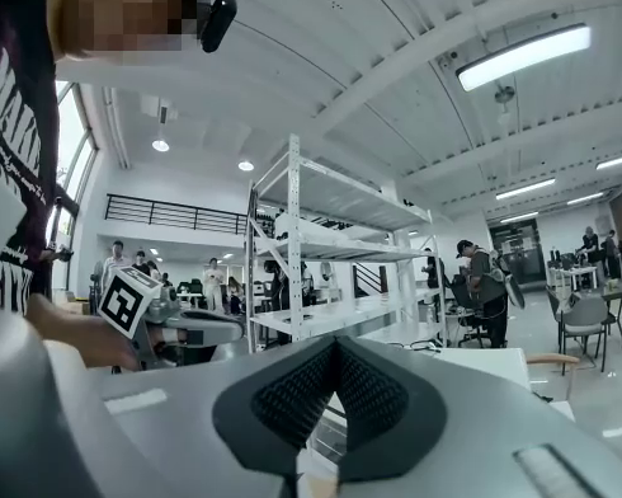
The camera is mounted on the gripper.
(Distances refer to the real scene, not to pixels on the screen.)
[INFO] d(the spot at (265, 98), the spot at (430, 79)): 5.1ft
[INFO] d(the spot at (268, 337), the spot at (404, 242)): 8.0ft
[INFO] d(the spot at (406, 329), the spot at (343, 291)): 9.0ft
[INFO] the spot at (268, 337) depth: 9.1ft
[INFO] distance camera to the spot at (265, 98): 5.1ft
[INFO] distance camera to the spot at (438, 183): 10.2ft
